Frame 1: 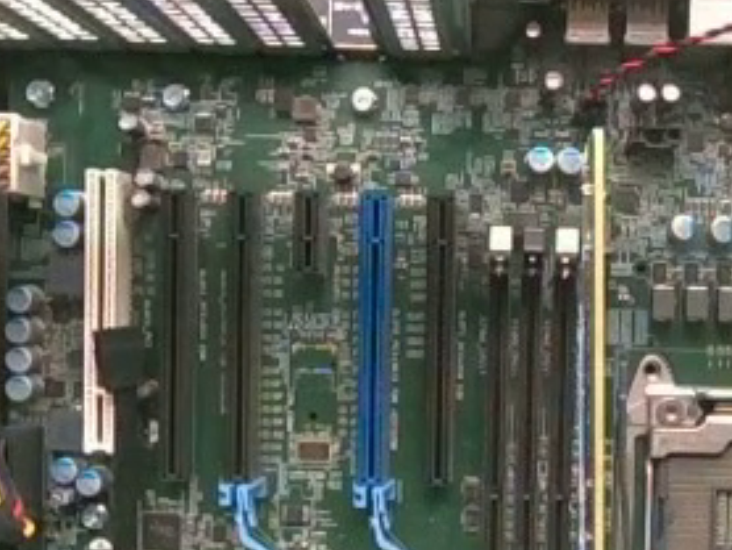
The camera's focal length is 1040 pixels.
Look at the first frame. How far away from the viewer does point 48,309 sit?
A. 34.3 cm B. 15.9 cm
A. 34.3 cm
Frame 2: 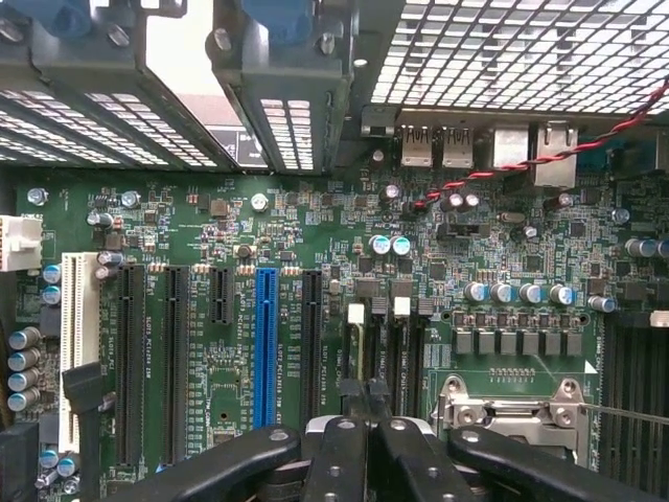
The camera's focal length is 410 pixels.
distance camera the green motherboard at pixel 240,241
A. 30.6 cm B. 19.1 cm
B. 19.1 cm
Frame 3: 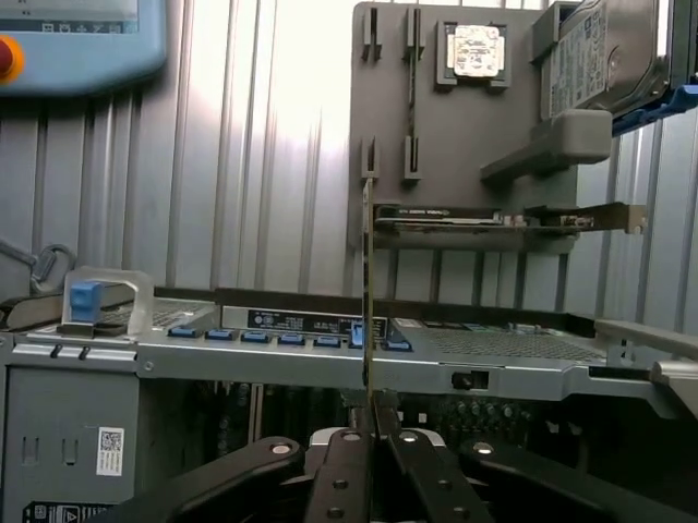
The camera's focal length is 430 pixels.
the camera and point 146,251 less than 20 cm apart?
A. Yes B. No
B. No
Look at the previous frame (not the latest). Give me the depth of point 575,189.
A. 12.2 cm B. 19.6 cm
B. 19.6 cm
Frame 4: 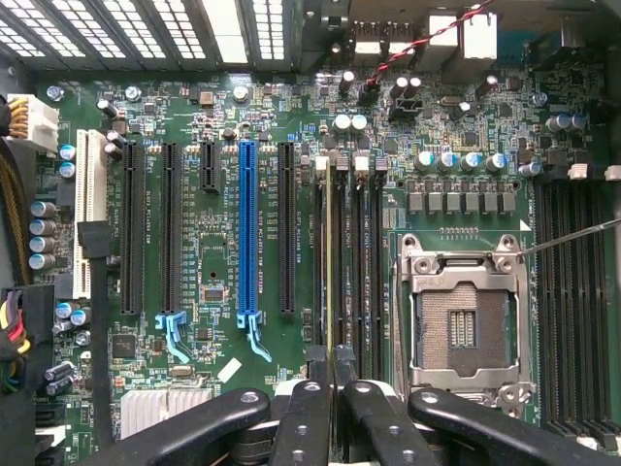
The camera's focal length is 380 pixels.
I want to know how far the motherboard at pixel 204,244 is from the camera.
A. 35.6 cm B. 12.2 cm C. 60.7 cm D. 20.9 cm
D. 20.9 cm
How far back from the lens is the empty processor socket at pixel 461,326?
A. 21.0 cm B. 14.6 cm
A. 21.0 cm
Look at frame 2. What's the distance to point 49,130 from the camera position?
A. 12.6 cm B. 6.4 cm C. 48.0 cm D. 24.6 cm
A. 12.6 cm
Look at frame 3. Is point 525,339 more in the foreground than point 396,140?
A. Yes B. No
A. Yes
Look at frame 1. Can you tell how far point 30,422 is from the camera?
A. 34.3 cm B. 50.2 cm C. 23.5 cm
A. 34.3 cm
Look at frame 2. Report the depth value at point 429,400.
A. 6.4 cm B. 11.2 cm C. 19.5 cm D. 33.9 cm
C. 19.5 cm
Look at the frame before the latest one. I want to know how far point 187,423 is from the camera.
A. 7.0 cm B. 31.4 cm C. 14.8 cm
B. 31.4 cm
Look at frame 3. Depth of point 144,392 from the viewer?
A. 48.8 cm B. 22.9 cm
B. 22.9 cm
